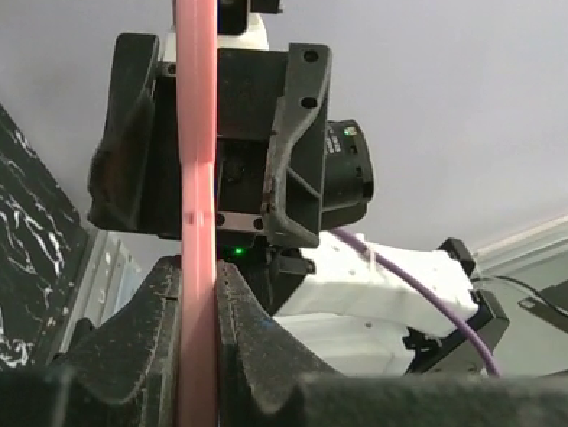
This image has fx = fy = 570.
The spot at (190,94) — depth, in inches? 5.4 in.
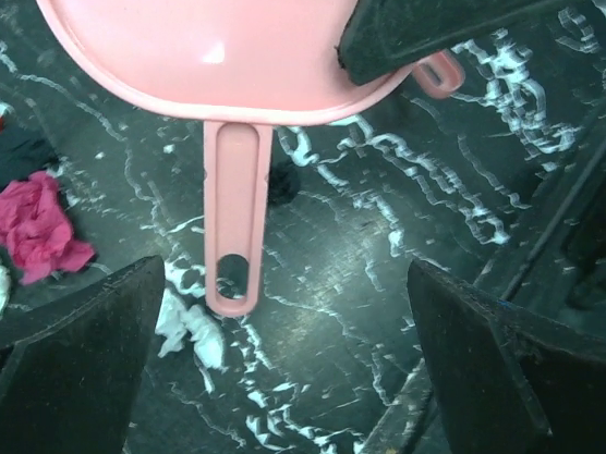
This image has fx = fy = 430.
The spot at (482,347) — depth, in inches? 3.8 in.
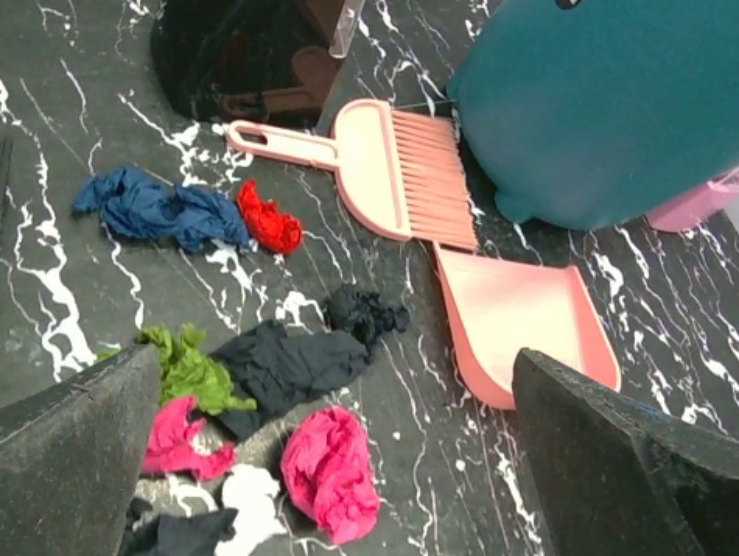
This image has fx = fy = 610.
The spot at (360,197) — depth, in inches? 17.1 in.
